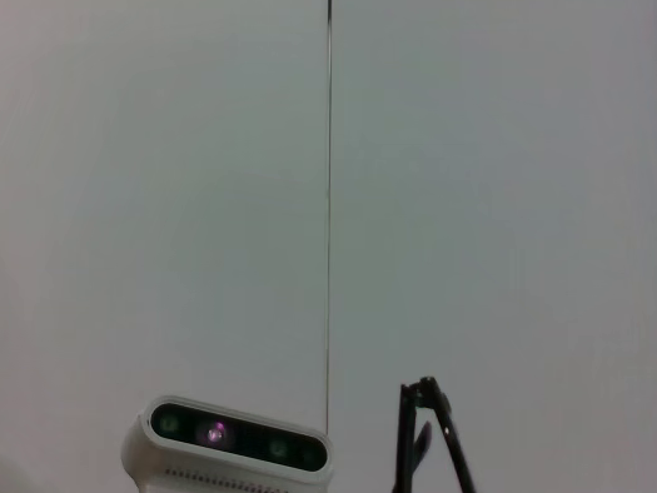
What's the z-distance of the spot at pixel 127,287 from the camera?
79.8 centimetres

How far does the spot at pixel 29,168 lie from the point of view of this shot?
80.8 centimetres

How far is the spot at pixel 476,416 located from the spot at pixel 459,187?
24.6 centimetres

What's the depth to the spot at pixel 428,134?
84.6 centimetres

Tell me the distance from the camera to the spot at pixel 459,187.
84.0 centimetres

